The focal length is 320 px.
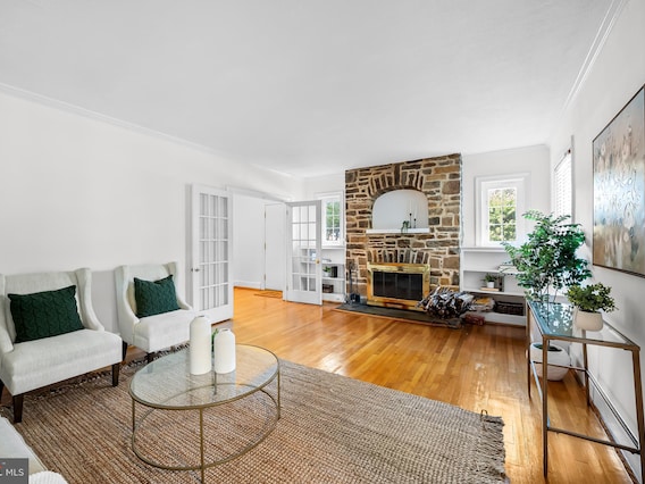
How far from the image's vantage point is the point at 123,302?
3.21 m

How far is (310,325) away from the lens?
4.61 metres

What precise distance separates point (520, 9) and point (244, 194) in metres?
4.21

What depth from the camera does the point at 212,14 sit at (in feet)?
6.20

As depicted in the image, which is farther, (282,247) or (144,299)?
(282,247)

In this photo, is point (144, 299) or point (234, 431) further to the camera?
point (144, 299)

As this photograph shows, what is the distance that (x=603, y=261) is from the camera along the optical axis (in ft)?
7.33

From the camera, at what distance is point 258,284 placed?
7827 millimetres

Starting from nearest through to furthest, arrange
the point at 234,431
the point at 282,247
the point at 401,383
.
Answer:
the point at 234,431
the point at 401,383
the point at 282,247

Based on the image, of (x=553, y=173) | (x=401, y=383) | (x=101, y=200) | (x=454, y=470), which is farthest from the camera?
(x=553, y=173)

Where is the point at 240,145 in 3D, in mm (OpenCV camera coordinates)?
(-1187, -1380, 4501)

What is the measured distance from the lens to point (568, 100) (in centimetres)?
316

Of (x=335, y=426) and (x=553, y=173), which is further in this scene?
(x=553, y=173)

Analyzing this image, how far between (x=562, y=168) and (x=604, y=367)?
8.03 ft

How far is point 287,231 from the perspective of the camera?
251 inches

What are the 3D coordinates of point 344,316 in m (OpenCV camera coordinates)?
(0.36, 1.22, 5.18)

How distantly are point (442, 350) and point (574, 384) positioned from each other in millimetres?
1161

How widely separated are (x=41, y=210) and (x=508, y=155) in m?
5.90

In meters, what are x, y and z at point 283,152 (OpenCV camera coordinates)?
(-0.61, -1.39, 4.89)

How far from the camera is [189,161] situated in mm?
4368

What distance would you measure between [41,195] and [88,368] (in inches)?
69.4

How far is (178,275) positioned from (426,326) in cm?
351

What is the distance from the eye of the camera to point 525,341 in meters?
3.99
